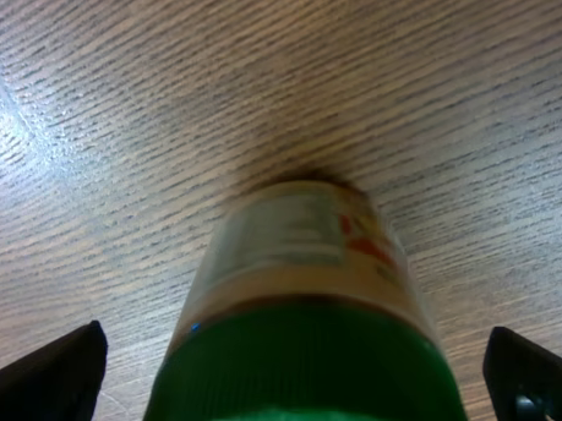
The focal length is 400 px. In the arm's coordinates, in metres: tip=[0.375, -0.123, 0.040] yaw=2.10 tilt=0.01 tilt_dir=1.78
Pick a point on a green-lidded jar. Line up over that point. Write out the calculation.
Green-lidded jar: pixel (305, 342)
Going straight down, the gripper lands at: (293, 240)
Offset right in the picture ≈ 0.002 m
Offset up in the picture ≈ 0.021 m (measured in the arm's xy plane; from this camera angle, the point appears below the landing spot)
Picture right, in the arm's axes = (cos(yaw), sin(yaw)) = (cos(2.10), sin(2.10)) = (-0.505, 0.863)
Picture up, in the arm's axes = (-sin(yaw), cos(yaw)) = (-0.863, -0.505)
Move = offset right × picture right + offset up × picture up = 0.002 × (-0.505, 0.863) + 0.021 × (-0.863, -0.505) = (-0.019, -0.009) m
Goal = tip + move = (0.375, -0.123) + (-0.019, -0.009) = (0.356, -0.132) m
Length of the move = √((-0.019)² + (-0.009)²) = 0.021 m
Lined up before moving (within 0.02 m)? 0.021 ≥ 0.02, so no
